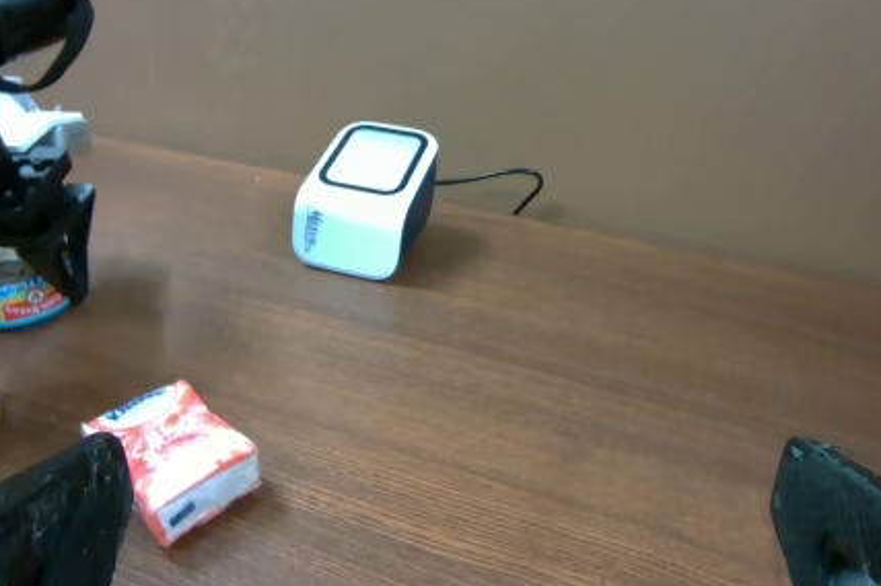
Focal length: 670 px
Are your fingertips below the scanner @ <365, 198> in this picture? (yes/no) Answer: yes
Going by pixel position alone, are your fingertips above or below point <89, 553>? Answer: above
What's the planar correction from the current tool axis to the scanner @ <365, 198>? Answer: left 6.9 cm, then down 12.2 cm
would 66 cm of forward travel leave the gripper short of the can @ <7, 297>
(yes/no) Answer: no
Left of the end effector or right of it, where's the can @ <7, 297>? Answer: left
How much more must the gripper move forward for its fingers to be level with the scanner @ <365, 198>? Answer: 39.4 cm
